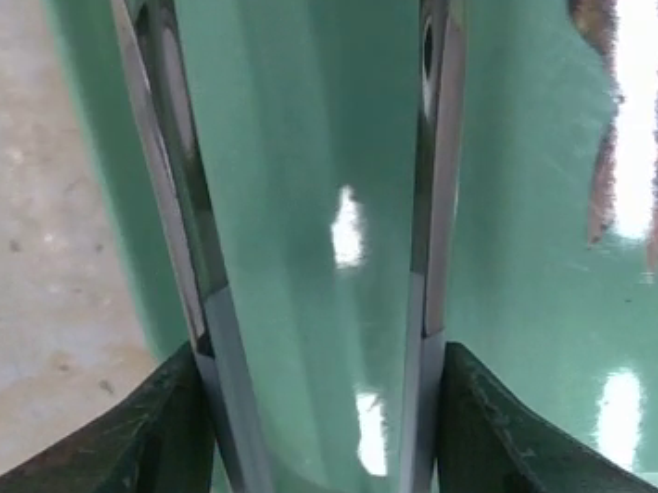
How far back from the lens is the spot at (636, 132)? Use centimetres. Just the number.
14.1
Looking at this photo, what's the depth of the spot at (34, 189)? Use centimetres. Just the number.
16.8
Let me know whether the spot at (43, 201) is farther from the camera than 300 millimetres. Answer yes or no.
no
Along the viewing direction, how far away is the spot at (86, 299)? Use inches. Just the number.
7.1
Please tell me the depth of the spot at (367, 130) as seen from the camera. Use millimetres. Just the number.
148
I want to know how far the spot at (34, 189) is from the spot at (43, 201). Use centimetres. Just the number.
0.3
